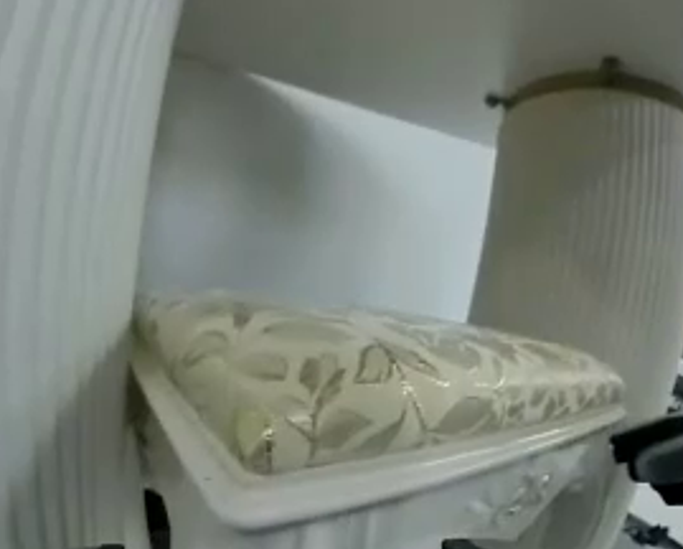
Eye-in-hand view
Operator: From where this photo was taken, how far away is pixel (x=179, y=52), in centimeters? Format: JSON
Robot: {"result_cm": 49.2}
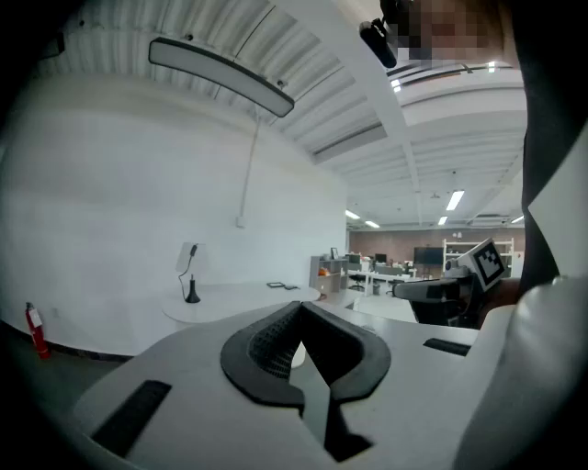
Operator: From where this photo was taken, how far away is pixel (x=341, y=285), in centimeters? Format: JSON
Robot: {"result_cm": 239.1}
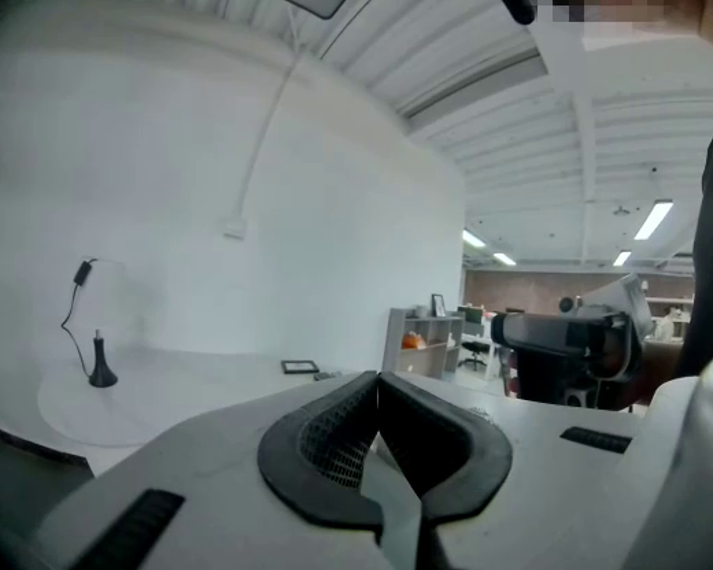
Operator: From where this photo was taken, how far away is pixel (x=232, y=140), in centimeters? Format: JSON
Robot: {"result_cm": 78.1}
